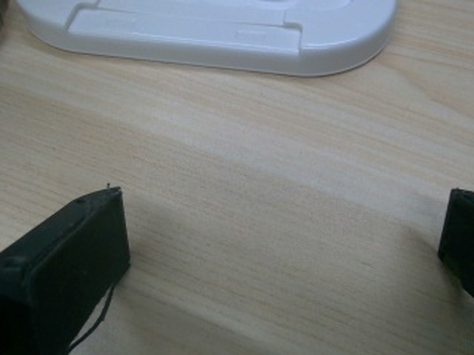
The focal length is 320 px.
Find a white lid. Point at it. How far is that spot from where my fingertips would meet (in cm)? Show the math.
Where the fingertips would meet: at (279, 196), depth ≈ 11.2 cm
White lid: at (292, 37), depth ≈ 12.5 cm
Forward = object depth - fingertip depth = 12.5 - 11.2 = 1.3 cm
Right of the fingertips ≈ 0.6 cm
Down from the fingertips ≈ -6.1 cm
Straight-line distance = √(forward² + right² + down²) = √(1.3² + 0.6² + (-6.1)²) = 6.3 cm
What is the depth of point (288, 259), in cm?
9.7
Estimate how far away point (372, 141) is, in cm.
11.6
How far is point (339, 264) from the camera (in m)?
0.10
